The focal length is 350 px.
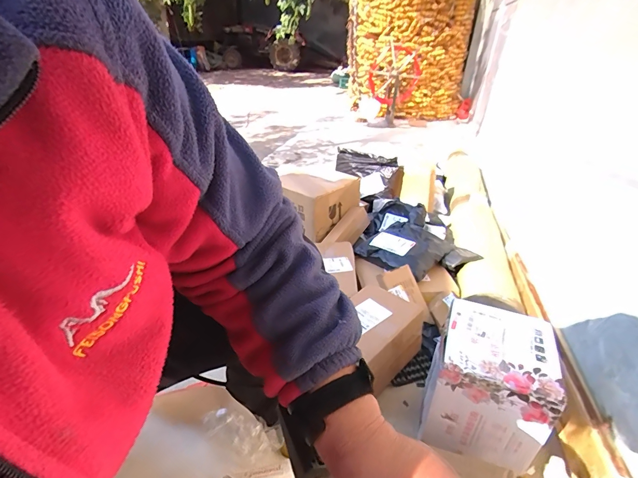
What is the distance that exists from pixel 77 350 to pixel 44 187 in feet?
0.294

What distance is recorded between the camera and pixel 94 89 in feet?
0.471

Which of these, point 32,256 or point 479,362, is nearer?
point 32,256

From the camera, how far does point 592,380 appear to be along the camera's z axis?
0.694 metres

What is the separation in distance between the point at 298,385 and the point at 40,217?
22.2 cm

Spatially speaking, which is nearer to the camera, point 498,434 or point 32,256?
point 32,256

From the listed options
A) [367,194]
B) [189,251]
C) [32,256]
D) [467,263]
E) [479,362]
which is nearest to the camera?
[32,256]

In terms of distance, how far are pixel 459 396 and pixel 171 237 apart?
525mm

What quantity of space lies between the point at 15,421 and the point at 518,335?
0.656 meters

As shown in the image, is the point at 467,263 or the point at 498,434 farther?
the point at 467,263

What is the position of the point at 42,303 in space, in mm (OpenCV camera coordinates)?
(-116, 27, 148)

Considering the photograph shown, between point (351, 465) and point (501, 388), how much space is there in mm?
361

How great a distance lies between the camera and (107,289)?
0.542 feet

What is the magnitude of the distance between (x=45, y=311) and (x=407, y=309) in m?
0.799

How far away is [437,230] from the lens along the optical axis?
1.279m

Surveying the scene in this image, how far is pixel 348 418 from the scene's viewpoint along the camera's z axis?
10.87 inches

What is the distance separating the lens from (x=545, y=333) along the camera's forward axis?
59.5 cm

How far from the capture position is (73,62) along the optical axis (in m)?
0.137

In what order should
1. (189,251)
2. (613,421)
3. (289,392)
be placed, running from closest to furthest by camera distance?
(189,251) → (289,392) → (613,421)

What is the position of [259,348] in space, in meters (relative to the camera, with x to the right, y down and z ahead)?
(-0.052, 0.096, 0.307)

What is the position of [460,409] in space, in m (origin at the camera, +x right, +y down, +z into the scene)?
(0.232, 0.279, 0.578)

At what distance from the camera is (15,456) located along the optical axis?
4.92 inches

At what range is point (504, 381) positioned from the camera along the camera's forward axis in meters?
0.517
